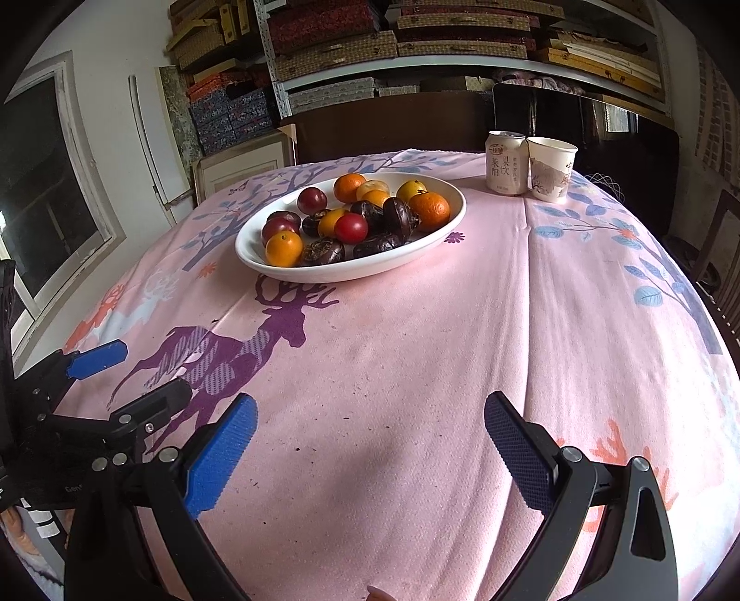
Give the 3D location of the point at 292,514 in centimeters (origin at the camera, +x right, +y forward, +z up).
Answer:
(-4.1, 11.7, -10.3)

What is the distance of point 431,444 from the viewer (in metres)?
0.138

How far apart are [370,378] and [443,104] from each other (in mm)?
1166

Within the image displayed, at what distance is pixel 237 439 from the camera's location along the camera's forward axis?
87mm

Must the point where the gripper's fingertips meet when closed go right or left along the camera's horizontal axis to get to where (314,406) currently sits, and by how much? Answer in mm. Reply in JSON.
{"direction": "left", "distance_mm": 37}

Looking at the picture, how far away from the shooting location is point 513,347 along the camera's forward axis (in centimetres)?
17.2

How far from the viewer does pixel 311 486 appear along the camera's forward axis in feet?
0.424

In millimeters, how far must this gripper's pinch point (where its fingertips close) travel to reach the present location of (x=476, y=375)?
71

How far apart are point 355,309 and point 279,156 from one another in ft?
3.992

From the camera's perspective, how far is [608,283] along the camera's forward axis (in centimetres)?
18.9

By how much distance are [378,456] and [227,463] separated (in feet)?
0.277

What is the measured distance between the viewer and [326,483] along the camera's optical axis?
130 mm

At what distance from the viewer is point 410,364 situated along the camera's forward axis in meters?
0.180

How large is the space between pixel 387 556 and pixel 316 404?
0.333 feet

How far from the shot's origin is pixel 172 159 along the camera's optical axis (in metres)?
1.088

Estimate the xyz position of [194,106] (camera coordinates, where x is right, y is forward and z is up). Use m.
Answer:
(-1.014, 1.052, 1.192)

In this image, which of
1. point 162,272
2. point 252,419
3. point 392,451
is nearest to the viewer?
point 252,419

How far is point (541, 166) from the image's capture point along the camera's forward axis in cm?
29.1

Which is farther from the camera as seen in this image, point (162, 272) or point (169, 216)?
point (169, 216)

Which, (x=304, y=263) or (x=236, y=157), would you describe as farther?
(x=236, y=157)

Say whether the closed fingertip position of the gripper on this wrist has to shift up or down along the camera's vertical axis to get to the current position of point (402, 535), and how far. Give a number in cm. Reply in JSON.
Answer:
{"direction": "down", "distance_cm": 6.6}

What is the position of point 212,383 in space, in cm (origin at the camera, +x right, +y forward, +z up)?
(-12.4, 19.3, -5.3)

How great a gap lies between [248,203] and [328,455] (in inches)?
20.17

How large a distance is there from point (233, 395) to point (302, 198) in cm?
26.7

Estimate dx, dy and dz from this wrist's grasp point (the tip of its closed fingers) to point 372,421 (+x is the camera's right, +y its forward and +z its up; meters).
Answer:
(-0.001, 0.026, -0.024)

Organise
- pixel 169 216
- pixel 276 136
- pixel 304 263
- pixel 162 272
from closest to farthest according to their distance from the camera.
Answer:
pixel 304 263 < pixel 162 272 < pixel 276 136 < pixel 169 216
